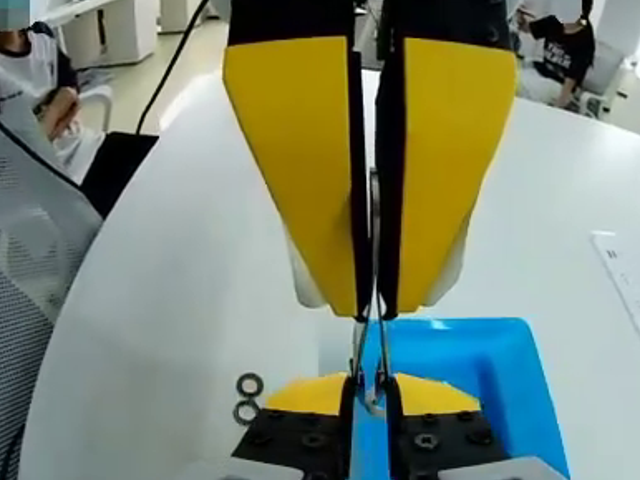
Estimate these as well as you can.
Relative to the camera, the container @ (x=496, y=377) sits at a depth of 0.226 m.
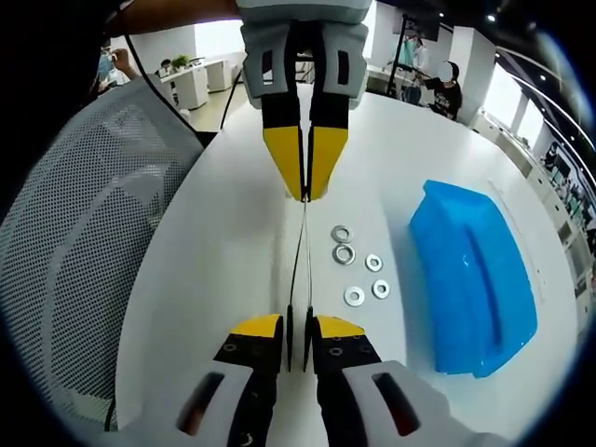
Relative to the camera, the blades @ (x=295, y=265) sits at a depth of 0.152 m.
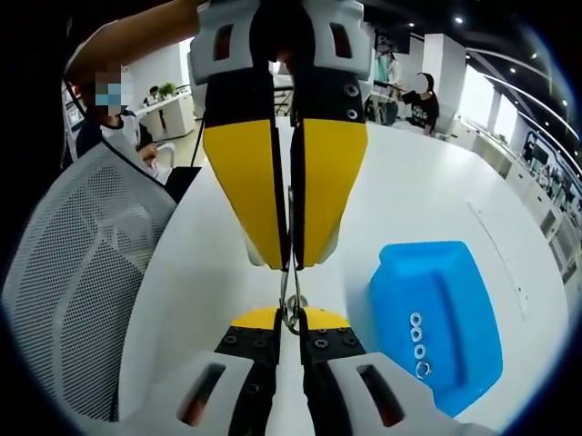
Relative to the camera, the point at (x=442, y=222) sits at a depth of 0.248 m.
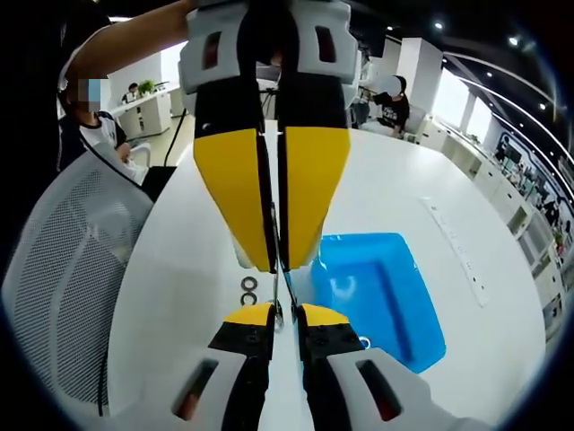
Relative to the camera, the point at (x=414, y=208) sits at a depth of 0.346 m.
